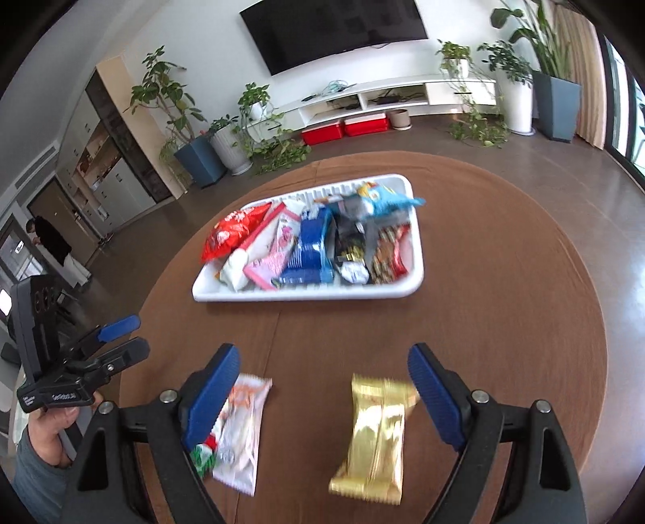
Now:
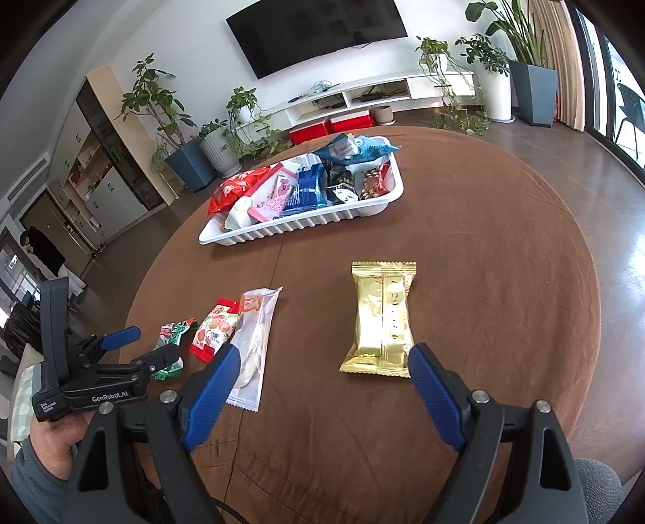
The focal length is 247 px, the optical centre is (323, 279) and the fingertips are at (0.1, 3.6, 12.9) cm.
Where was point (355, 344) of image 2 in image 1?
[346, 462]
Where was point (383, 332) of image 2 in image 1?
[375, 457]
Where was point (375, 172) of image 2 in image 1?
[391, 234]
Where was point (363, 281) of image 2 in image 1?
[361, 402]
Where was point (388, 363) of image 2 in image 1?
[375, 486]
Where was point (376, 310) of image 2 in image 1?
[371, 434]
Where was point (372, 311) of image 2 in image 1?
[367, 435]
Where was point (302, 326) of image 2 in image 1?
[295, 426]
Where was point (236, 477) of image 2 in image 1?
out of view
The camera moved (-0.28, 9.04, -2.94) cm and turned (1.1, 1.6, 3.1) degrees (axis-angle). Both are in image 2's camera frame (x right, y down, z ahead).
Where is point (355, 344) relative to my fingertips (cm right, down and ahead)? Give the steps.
In image 1: (346, 462)
Lens distortion: too large to triangulate
Depth ≈ 16.9 cm
Right of the camera ≈ 2.2 cm
Down from the camera ≈ 4.6 cm
From the fingertips = (right, down, depth) - fingertips = (2.2, 4.6, 16.9) - (0.1, 3.6, 12.9) = (2.1, 1.0, 4.0) cm
Between the fingers? no
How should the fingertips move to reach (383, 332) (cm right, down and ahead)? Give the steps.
In image 1: (375, 457)
Lens distortion: too large to triangulate
Depth ≈ 16.3 cm
Right of the camera ≈ 4.1 cm
Down from the camera ≈ 3.6 cm
From the fingertips = (right, down, depth) - fingertips = (4.1, 3.6, 16.3) - (0.1, 3.6, 12.9) = (4.0, 0.0, 3.4) cm
Between the fingers? no
